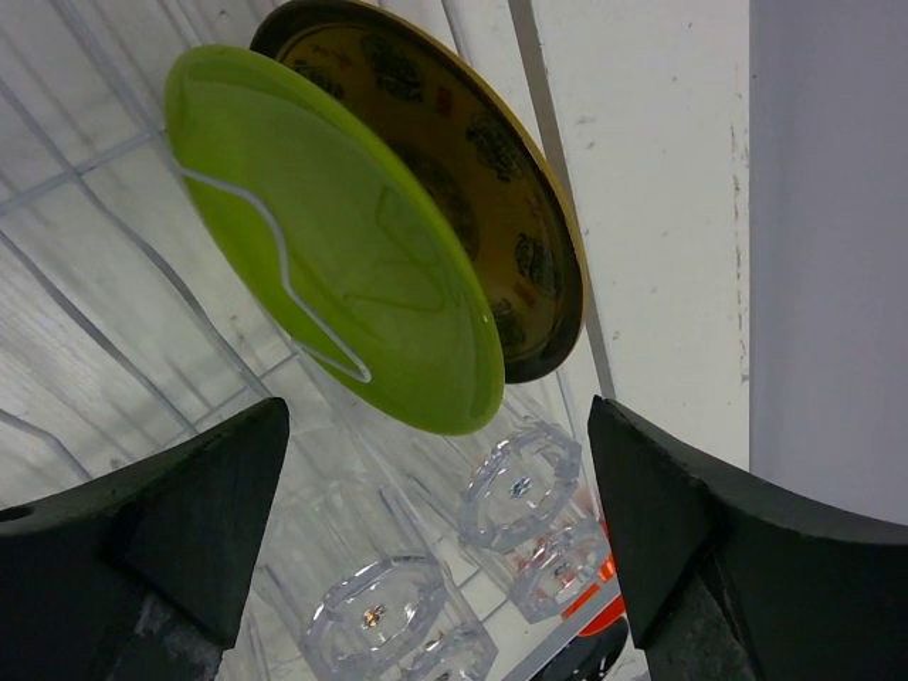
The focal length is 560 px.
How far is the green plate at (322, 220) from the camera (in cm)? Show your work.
Actual size ≈ 13.5 cm
Edges: (181, 56), (490, 417)
Apparent size = √((490 − 181)² + (417 − 56)²) = 475 px
Depth = focal length × actual size ÷ apparent size = 560 × 13.5 ÷ 475 = 15.9 cm
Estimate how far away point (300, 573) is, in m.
0.339
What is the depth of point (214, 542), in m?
0.108
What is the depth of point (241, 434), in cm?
12.2
